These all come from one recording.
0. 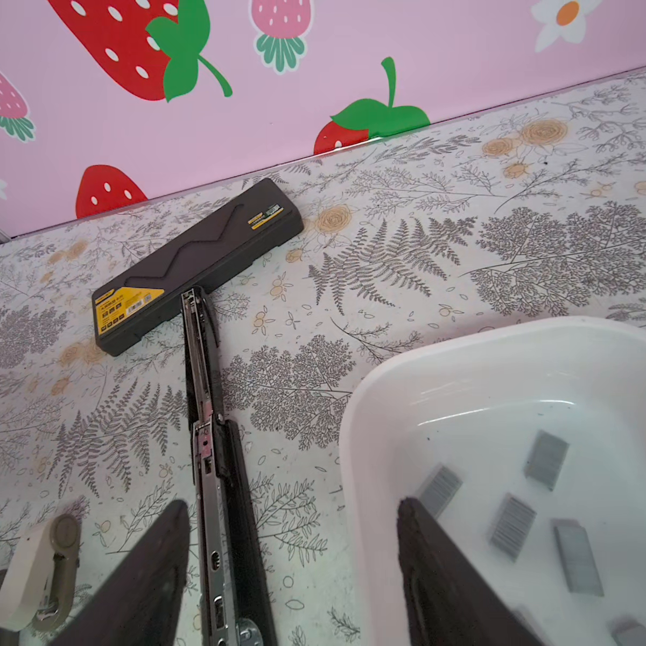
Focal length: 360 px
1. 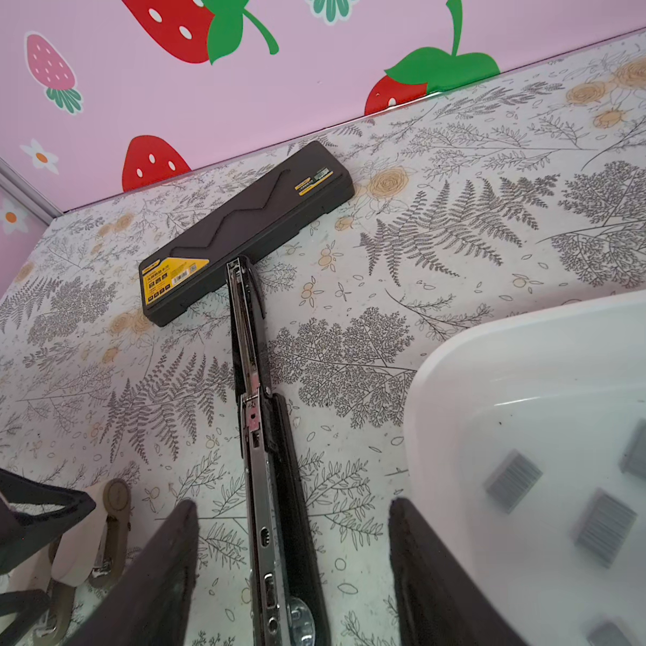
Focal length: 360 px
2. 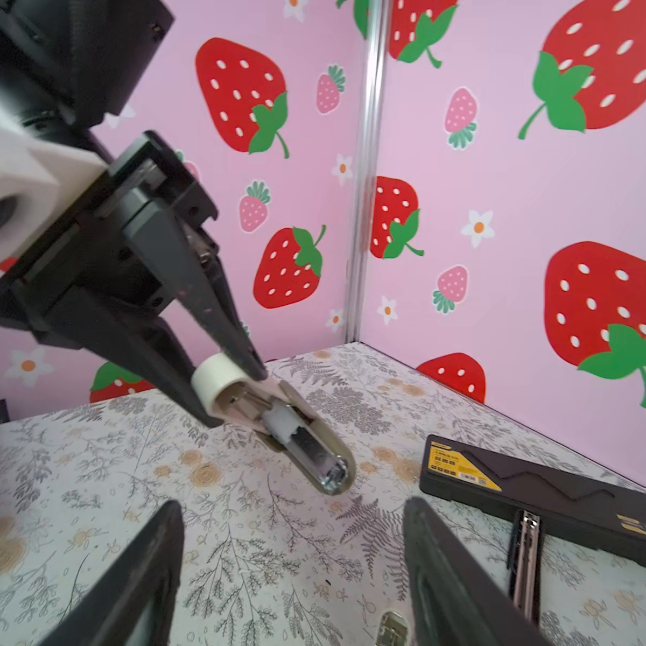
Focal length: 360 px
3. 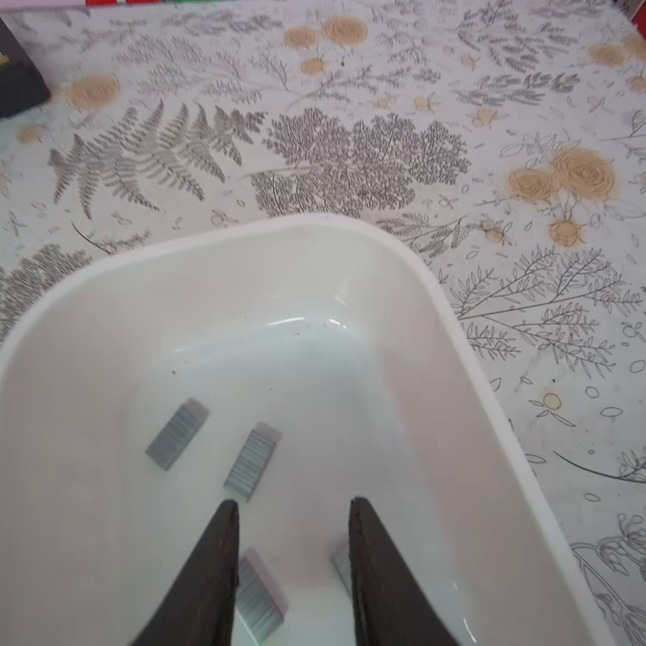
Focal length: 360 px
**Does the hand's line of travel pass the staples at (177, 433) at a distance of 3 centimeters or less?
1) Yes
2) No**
2

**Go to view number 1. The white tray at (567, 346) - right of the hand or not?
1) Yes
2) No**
1

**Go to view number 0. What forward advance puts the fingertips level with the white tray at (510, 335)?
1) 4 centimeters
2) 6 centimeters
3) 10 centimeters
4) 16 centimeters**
3

